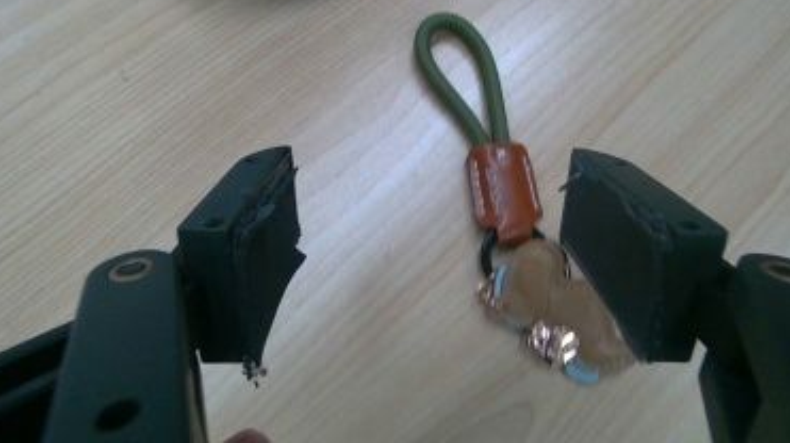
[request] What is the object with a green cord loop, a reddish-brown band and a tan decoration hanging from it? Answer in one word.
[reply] Keychain
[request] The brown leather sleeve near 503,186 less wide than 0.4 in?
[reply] no
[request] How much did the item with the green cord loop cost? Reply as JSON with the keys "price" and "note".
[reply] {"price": null, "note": "The photo can't show what it cost."}
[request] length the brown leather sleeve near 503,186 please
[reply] 1.5 in
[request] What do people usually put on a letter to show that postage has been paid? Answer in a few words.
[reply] A postage stamp
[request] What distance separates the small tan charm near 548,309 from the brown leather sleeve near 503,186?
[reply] 1.9 in
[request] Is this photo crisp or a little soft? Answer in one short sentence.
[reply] The photo is a little soft, without crisp fine detail.
